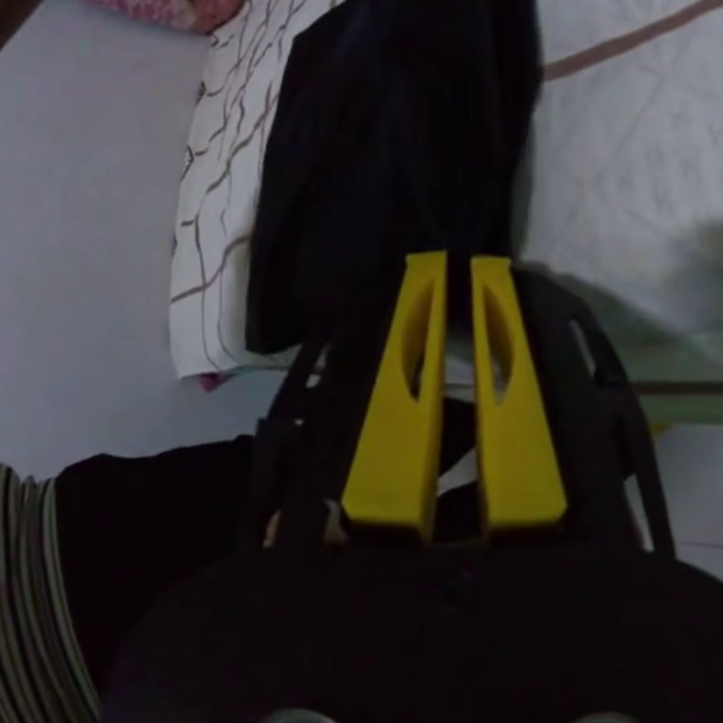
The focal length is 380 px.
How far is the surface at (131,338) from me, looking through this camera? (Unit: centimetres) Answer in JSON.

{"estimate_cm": 101.5}

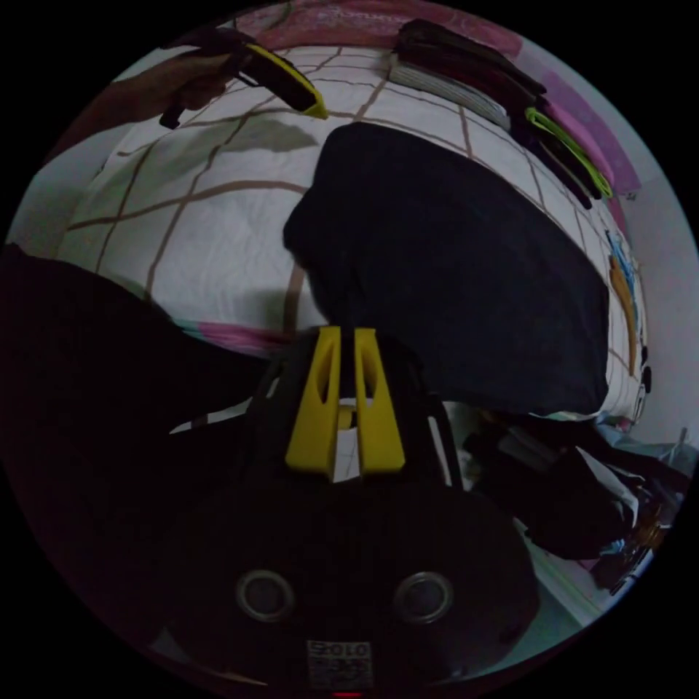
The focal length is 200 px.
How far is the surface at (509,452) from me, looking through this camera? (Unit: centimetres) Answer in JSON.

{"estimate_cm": 54.7}

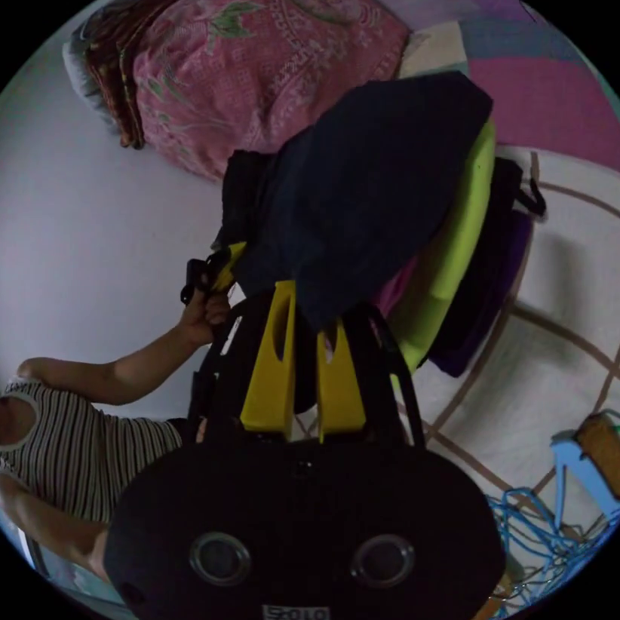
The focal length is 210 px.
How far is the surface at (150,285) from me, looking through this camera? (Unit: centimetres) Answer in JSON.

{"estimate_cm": 120.7}

